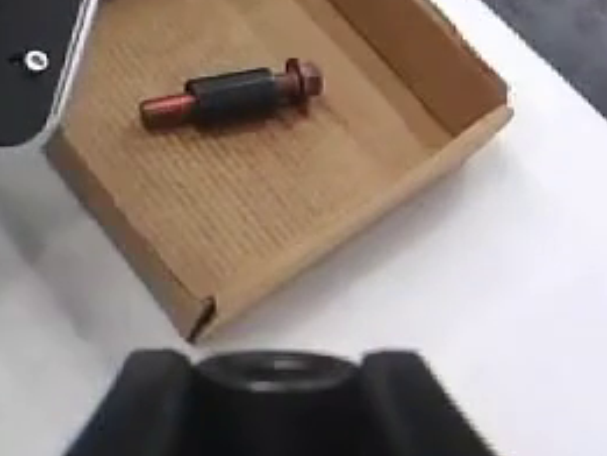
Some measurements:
Of the spot at pixel 36,310 and the spot at pixel 250,445, which lies nearer to the camera?

spot at pixel 250,445

How far into the scene is the cardboard box at 389,8, counting from the camera, in mm? Leave out the unit.

471

What's the depth to the spot at pixel 63,184, in mm? Leave out the unit.

426

